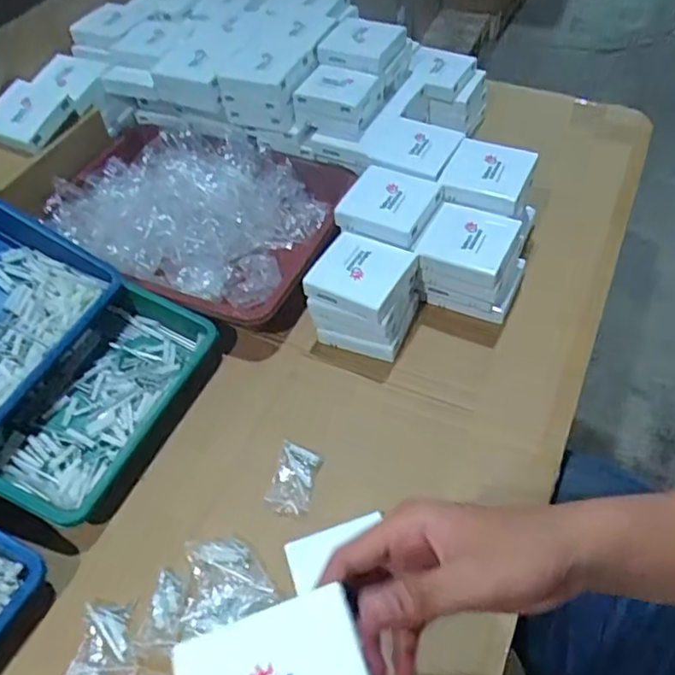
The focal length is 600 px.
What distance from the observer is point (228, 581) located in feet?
1.574

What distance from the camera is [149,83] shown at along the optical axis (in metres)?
0.731

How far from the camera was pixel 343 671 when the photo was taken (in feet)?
0.895

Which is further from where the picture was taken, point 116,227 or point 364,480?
point 116,227

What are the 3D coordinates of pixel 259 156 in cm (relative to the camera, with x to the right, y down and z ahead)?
(-9.7, -22.4, 74.8)

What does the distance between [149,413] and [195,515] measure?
113 millimetres

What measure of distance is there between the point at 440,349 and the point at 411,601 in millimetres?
372

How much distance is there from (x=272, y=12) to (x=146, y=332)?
447 millimetres

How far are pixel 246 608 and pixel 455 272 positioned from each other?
35.9cm

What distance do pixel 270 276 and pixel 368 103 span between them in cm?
23.6

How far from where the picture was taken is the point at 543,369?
60.9cm

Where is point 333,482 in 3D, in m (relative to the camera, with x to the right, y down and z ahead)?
(-0.003, 0.130, 0.540)

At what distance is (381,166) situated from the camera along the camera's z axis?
64.8 centimetres

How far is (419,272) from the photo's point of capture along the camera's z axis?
61.5 centimetres

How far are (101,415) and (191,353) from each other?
106 millimetres

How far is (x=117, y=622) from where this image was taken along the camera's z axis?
1.551 feet

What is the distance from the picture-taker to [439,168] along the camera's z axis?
629mm

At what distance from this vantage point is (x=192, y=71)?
2.384ft

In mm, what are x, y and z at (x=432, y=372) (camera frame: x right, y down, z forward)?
(96, 35, 606)

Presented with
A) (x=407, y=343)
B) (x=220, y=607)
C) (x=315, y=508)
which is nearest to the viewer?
(x=220, y=607)

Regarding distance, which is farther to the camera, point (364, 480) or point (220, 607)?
point (364, 480)

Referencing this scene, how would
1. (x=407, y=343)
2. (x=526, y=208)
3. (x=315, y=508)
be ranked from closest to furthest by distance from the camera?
(x=315, y=508)
(x=407, y=343)
(x=526, y=208)

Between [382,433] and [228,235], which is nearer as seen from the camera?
[382,433]
